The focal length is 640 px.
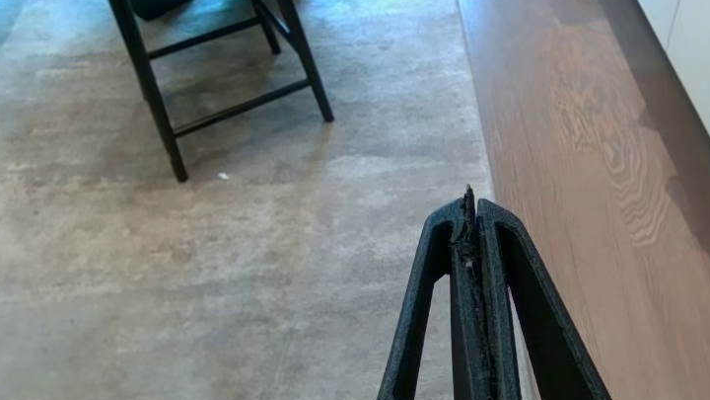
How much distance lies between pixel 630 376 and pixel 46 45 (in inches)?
77.88

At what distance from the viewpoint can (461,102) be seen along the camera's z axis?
1.693 metres

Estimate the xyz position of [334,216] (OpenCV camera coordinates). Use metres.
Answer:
(-0.043, 0.043, 1.477)

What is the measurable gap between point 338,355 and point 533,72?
0.973 metres

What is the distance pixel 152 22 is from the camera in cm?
215.5

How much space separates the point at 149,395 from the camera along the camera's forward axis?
1234 millimetres

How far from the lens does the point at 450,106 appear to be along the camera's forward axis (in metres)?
1.686

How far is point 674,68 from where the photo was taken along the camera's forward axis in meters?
1.668

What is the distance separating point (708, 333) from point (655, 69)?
82.6cm

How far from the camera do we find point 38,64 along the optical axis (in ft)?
6.859

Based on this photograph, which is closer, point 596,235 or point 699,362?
point 699,362

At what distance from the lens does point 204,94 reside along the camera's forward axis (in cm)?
185.9

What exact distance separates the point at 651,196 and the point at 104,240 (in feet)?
4.126

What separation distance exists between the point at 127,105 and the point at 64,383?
2.847 feet

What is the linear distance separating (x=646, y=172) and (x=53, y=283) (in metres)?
1.366

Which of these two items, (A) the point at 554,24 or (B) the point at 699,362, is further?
(A) the point at 554,24

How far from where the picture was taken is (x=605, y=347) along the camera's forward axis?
1.148m

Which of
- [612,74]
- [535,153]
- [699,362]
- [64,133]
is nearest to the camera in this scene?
[699,362]

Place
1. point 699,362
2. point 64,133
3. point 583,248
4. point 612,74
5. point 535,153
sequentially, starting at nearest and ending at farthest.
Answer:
point 699,362 < point 583,248 < point 535,153 < point 612,74 < point 64,133

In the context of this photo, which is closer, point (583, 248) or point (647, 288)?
point (647, 288)

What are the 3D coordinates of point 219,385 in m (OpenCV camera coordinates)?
(-0.258, 0.359, 1.226)

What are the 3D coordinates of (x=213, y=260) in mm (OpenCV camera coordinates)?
(-310, 138, 1443)

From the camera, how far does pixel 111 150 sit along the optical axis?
69.18 inches
